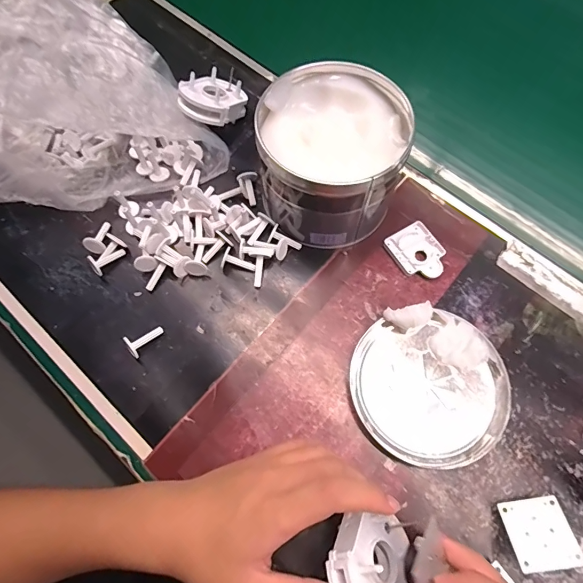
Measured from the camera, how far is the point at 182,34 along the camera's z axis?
492mm

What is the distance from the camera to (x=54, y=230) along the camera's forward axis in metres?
0.405

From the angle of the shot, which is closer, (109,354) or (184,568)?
(184,568)

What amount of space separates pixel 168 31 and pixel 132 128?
213 millimetres

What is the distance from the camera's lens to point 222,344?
0.361 meters

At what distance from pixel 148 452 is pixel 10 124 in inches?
12.45

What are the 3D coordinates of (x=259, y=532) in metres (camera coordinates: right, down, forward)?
(-0.019, 0.147, 0.246)

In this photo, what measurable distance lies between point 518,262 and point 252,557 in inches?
13.36

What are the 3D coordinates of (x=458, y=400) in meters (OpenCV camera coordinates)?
(0.142, 0.092, 0.344)

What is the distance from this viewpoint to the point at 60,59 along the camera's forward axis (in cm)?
40.5

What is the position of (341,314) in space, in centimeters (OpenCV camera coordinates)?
(4.6, 2.1, 37.1)

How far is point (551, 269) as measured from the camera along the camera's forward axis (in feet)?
1.288

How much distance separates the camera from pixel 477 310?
1.220 ft

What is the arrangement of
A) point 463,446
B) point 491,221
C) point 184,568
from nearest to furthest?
point 184,568 < point 463,446 < point 491,221

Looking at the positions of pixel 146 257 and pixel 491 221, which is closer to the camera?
pixel 146 257

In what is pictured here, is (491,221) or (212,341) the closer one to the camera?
(212,341)

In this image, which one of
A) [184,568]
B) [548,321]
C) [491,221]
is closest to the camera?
[184,568]

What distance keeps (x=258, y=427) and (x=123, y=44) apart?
425mm

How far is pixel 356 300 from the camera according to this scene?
0.376 m

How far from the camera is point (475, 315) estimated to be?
37.0cm

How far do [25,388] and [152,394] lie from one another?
54.16 inches

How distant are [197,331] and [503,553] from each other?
297 mm

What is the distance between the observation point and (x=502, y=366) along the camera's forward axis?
345 millimetres
